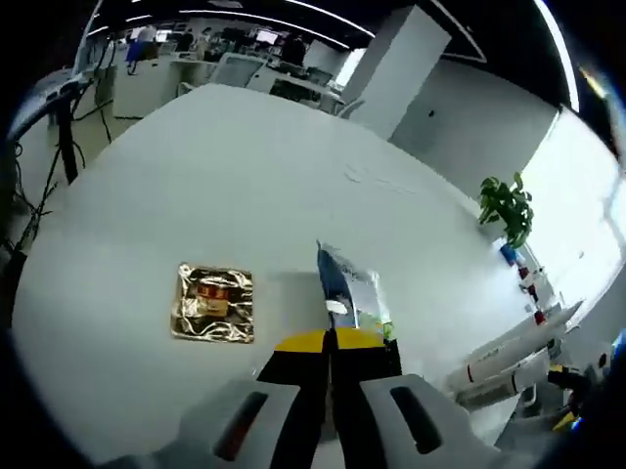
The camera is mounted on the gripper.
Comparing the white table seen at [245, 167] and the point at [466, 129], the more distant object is the point at [466, 129].
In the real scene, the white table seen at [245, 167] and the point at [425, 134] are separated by 3.48m, point to point.
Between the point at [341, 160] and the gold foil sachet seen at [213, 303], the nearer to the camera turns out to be the gold foil sachet seen at [213, 303].
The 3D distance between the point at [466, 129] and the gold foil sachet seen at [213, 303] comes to 3.34m.
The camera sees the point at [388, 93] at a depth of 2.22m.
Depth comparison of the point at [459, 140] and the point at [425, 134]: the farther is the point at [425, 134].
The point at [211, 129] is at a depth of 0.33m.
